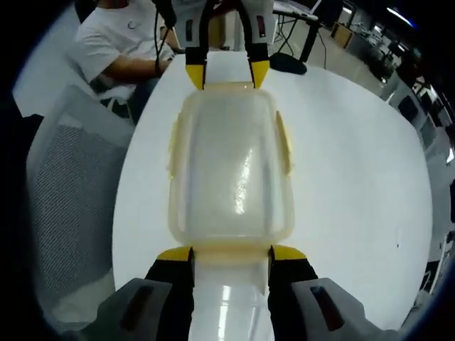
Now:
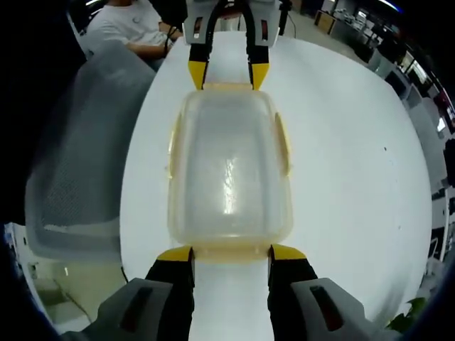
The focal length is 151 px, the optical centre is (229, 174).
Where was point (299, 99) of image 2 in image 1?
[327, 215]
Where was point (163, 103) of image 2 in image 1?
[140, 208]
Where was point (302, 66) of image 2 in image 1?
[340, 135]
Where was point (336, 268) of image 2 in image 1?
out of view
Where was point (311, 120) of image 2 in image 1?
[331, 249]
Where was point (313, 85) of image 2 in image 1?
[349, 178]
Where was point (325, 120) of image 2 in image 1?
[346, 242]
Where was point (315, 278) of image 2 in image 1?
on the gripper
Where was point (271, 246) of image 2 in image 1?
on the gripper
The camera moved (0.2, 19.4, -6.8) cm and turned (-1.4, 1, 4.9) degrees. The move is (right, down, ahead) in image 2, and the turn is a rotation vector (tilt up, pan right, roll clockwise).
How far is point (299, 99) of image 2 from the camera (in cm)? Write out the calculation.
Match in image 1: (327, 215)
Lens distortion: too large to triangulate
Depth by eye ≈ 25.3 cm
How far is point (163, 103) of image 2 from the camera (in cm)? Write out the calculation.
Match in image 1: (140, 208)
Lens distortion: too large to triangulate
Depth by eye ≈ 25.2 cm
